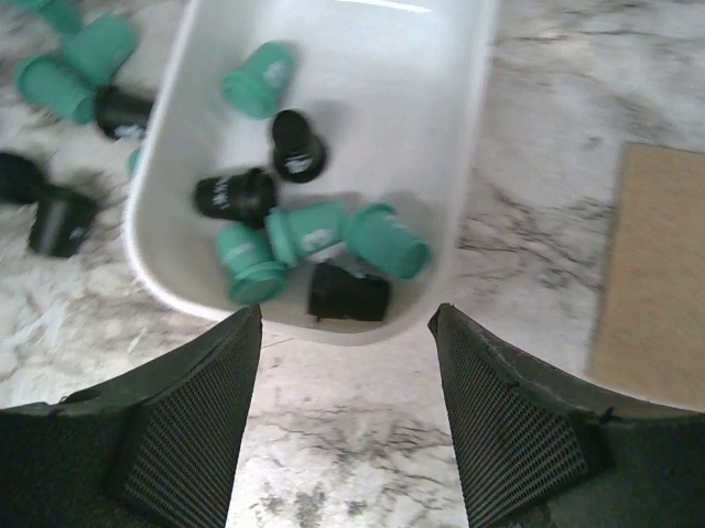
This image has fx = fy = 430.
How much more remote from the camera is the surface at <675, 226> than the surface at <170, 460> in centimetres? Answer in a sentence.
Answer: It's 17.6 centimeters farther away.
